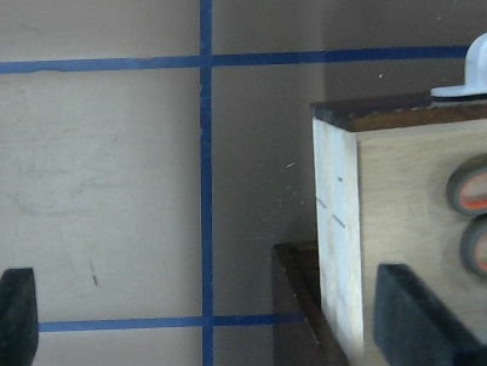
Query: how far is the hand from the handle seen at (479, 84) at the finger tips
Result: That's about 25.6 centimetres.
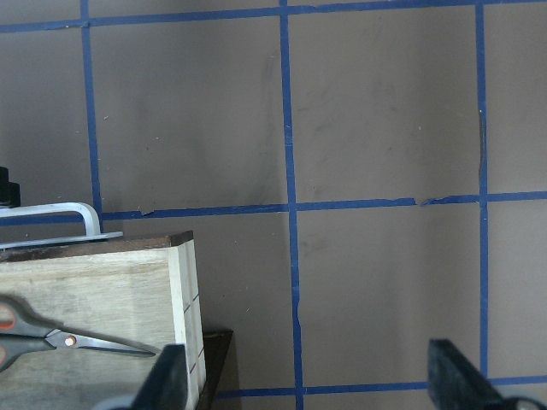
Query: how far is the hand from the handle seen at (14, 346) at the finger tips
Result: That's about 34.2 centimetres.
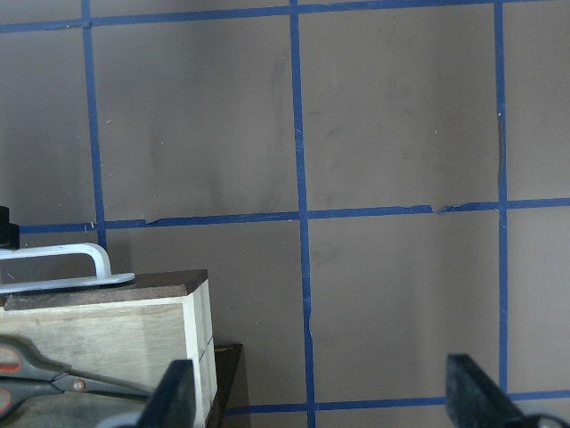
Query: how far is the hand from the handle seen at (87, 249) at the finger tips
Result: That's about 30.2 centimetres.
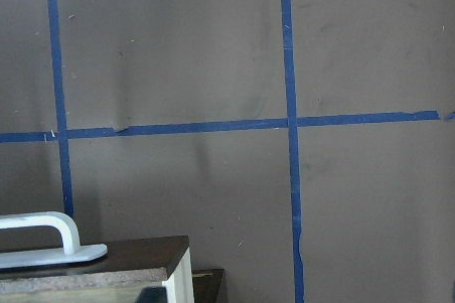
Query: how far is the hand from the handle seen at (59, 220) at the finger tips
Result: That's about 28.5 centimetres.
